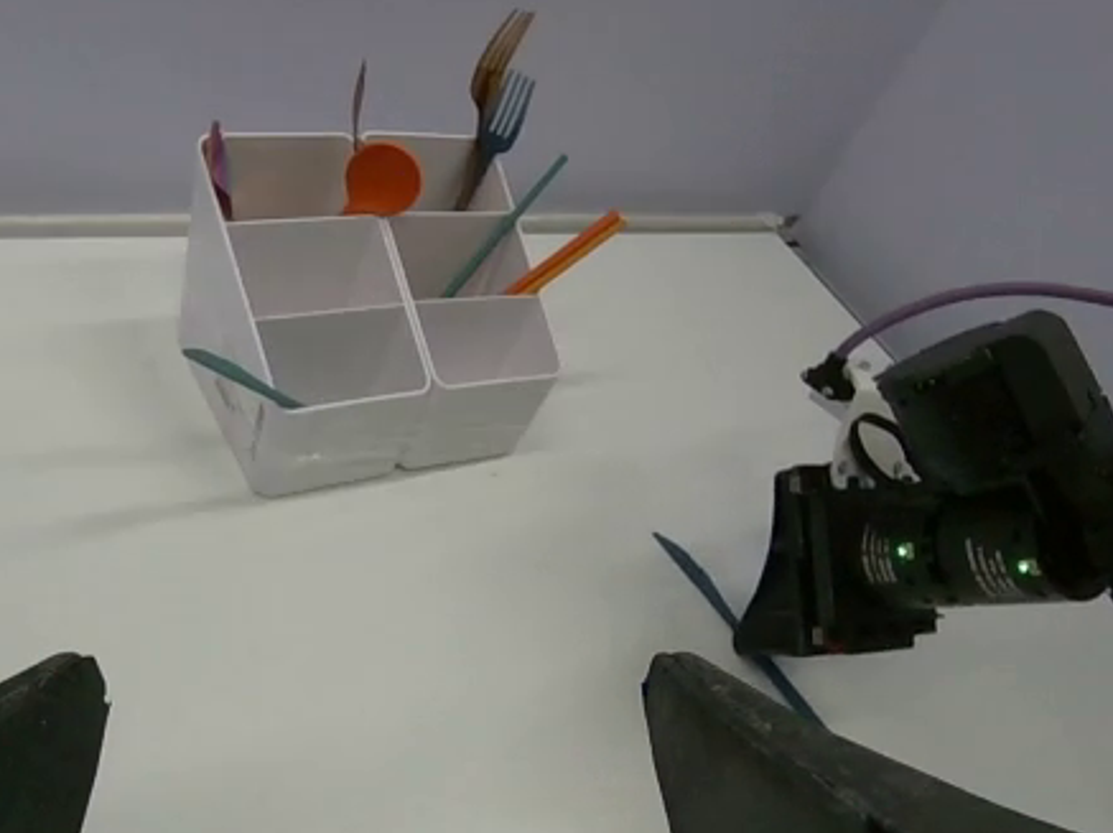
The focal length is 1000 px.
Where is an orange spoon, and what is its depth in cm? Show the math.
Position in the image: (385, 174)
Edges: (345, 178), (421, 178)
Apparent size = 421 - 345 = 76 px
Physical size ≈ 4.3 cm
Distance = focal length × physical size / apparent size = 1000 × 4.3 / 76 = 56.6 cm
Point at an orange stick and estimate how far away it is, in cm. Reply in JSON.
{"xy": [525, 286], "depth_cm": 59.9}
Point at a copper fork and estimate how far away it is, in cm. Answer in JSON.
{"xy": [492, 64], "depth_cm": 58.5}
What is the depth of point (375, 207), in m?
0.56
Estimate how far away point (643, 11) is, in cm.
73.5
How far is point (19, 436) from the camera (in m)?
0.54
